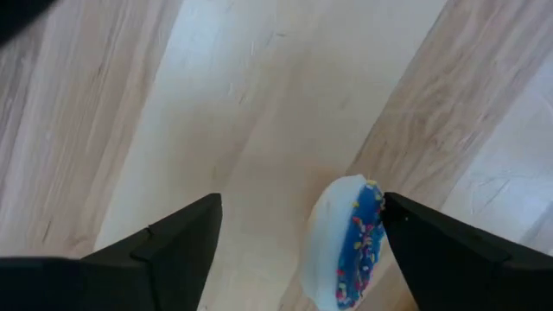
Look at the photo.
**Question:** Am I, at my fingertips, closer than 1.2 cm to the tilted blue donut at (351, 246)?
[A] No
[B] Yes
**Answer:** A

